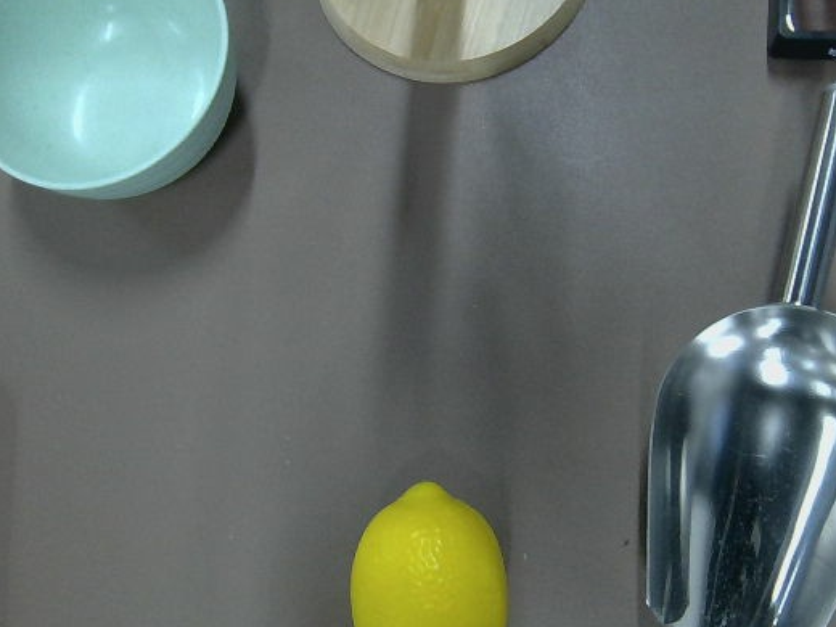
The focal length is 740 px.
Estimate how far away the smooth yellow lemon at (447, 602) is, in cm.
29.4
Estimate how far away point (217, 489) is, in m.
0.362
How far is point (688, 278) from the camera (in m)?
0.352
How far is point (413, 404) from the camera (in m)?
0.358
